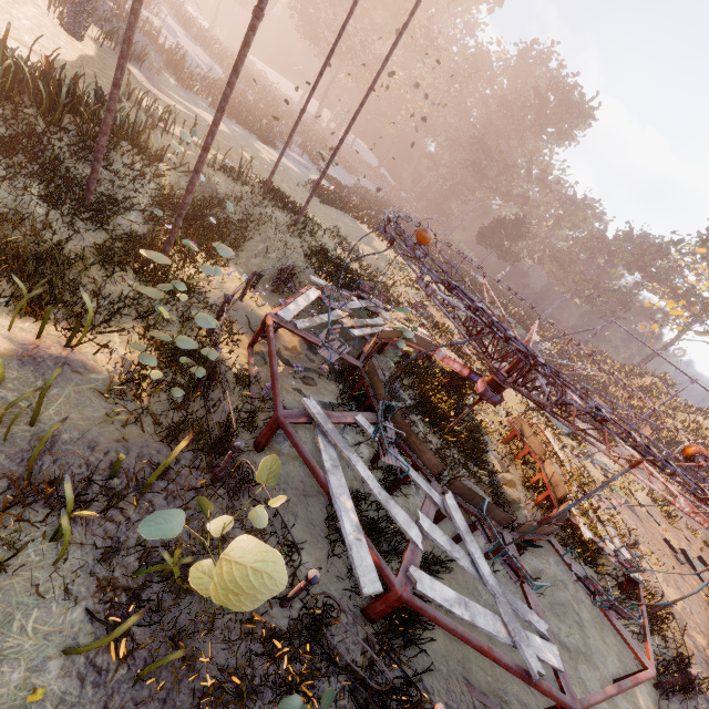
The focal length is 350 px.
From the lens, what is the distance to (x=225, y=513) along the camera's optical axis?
5094mm

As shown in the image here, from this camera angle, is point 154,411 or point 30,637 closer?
point 30,637

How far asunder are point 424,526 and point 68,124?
41.2ft

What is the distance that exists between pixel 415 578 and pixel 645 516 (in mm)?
17742

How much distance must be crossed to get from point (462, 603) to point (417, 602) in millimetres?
882

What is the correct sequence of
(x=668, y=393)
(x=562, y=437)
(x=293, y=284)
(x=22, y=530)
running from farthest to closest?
1. (x=668, y=393)
2. (x=562, y=437)
3. (x=293, y=284)
4. (x=22, y=530)

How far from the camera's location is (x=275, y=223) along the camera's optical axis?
1438 cm

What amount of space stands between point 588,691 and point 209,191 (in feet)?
57.6

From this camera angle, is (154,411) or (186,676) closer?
(186,676)

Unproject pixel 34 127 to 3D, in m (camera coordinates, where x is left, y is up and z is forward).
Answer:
(7.40, 5.24, 8.20)

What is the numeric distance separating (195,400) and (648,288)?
6047 centimetres

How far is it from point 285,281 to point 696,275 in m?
57.3

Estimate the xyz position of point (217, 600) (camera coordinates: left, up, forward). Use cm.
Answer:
(116, -208, 300)

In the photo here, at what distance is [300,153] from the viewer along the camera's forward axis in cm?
3628

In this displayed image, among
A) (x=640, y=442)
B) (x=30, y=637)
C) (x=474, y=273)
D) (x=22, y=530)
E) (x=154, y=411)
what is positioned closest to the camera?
(x=30, y=637)

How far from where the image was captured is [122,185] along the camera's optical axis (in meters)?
9.81

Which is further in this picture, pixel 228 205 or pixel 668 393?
pixel 668 393

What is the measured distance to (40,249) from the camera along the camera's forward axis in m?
7.14

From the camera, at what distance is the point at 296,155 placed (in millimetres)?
32875

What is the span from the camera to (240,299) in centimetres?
997

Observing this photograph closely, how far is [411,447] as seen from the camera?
24.5ft

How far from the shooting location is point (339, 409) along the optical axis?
8.55 meters

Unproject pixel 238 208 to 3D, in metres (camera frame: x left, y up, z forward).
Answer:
(4.51, 5.67, 13.80)
